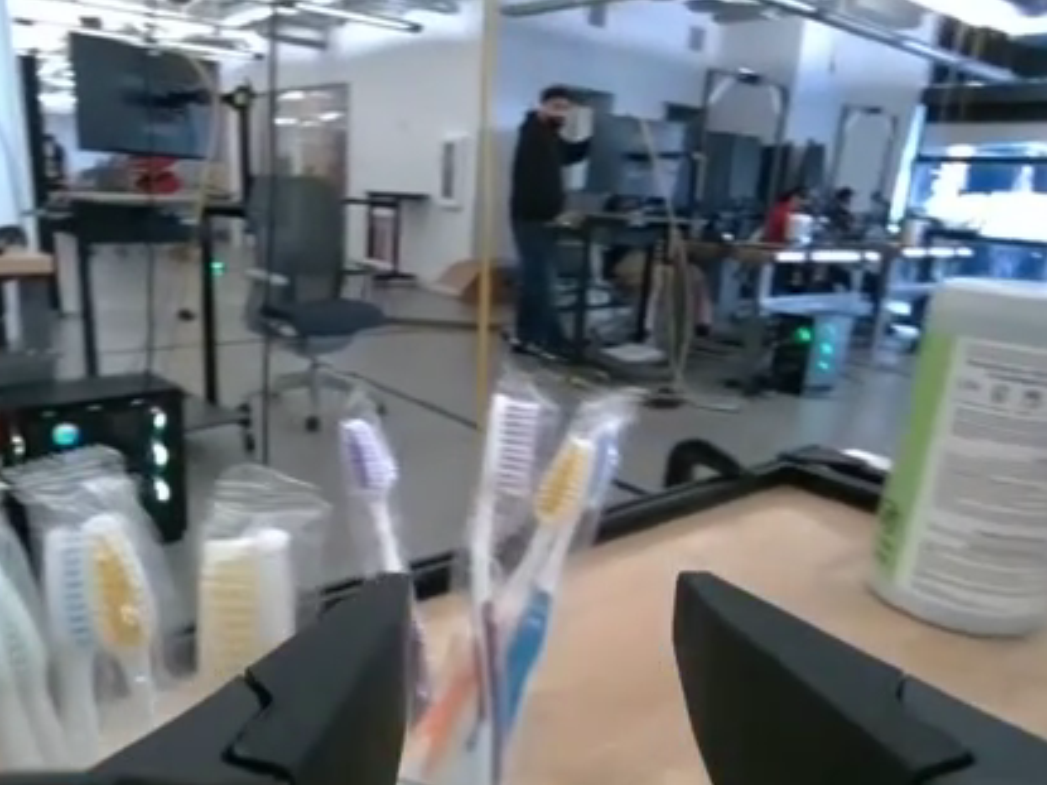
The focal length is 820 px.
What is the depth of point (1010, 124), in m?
5.012
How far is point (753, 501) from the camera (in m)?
0.713
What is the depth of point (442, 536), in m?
2.655
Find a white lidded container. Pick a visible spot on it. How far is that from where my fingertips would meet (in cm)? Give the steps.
Where the fingertips would meet: at (539, 600), depth ≈ 11.0 cm
White lidded container: at (1010, 450), depth ≈ 47.3 cm
Forward = object depth − fingertip depth = 47.3 − 11.0 = 36.3 cm
Right of the fingertips ≈ 30.9 cm
Down from the fingertips ≈ -2.3 cm
Distance = √(forward² + right² + down²) = √(36.3² + 30.9² + (-2.3)²) = 47.7 cm
